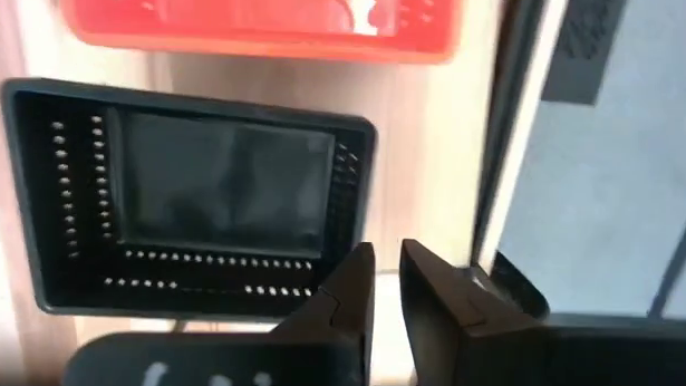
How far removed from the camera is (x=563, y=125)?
1.19 m

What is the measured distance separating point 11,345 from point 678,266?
6.678ft

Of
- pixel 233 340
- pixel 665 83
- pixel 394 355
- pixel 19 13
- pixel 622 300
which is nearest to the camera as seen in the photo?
pixel 233 340

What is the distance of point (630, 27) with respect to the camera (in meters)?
1.11

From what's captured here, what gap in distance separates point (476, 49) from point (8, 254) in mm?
392

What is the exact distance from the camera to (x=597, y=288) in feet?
4.76

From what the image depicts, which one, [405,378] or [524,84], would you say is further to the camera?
[405,378]

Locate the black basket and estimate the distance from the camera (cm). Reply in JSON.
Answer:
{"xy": [189, 193], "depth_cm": 26.3}

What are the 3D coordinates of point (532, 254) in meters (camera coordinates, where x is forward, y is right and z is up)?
(1.354, 0.721, -0.235)

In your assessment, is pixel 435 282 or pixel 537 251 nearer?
pixel 435 282

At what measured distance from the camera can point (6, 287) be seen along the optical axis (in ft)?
0.96

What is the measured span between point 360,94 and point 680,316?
6.753 feet

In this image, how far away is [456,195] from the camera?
302 millimetres

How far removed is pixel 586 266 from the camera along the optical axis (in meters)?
1.40

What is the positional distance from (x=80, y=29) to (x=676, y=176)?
5.838 ft

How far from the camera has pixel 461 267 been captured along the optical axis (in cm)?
32.2

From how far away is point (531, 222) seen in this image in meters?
1.30

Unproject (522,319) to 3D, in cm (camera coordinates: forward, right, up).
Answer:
(6.2, 3.2, -2.2)
